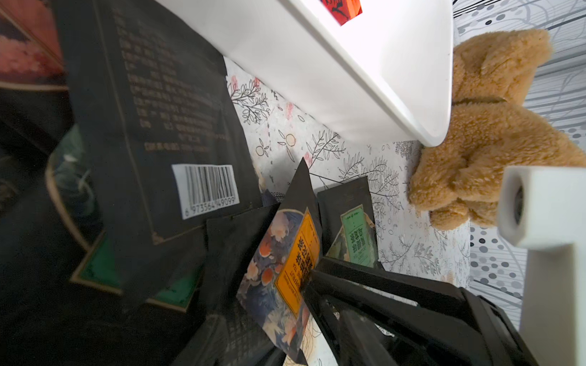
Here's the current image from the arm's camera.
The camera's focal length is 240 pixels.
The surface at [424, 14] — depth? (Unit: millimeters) 225 mm
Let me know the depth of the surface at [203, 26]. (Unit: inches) 4.3 in
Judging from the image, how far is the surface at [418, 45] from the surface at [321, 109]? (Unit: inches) 5.5 in
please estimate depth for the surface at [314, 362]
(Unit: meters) 0.169 m
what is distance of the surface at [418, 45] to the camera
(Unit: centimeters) 23.1 cm
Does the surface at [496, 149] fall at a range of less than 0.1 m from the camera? nope
